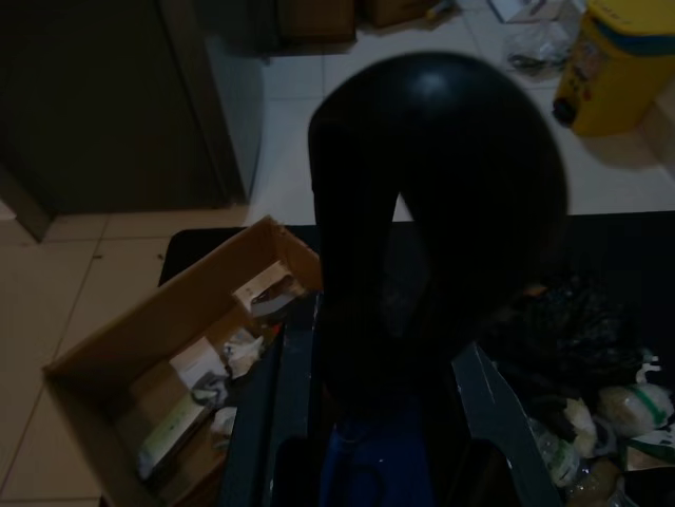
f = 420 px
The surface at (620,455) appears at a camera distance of 539 mm.
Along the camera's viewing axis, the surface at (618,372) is 578 mm out.
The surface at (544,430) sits 560 mm from the camera.
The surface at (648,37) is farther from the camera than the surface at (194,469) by 402 mm.
